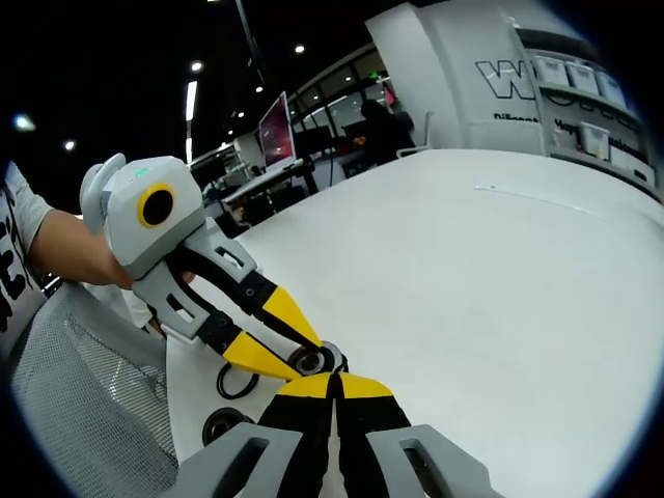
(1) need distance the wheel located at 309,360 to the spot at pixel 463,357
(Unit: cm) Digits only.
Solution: 10.2
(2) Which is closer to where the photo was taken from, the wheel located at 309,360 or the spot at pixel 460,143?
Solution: wheel located at 309,360
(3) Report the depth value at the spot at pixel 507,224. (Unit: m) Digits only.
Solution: 0.221
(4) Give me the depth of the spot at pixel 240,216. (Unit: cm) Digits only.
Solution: 321.1
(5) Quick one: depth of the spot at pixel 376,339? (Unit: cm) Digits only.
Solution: 15.7
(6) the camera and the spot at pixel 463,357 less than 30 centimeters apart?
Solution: yep
